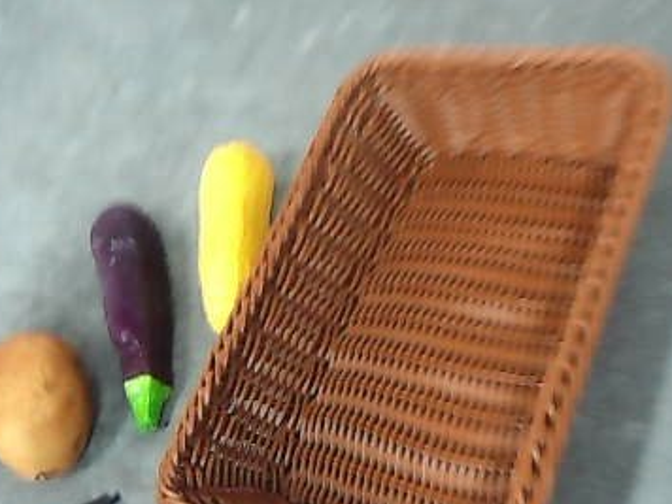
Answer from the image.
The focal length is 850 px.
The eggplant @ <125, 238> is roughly 3.9 centimetres across.
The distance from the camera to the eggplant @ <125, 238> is 54.1 centimetres.
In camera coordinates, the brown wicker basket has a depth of 44.3 centimetres.
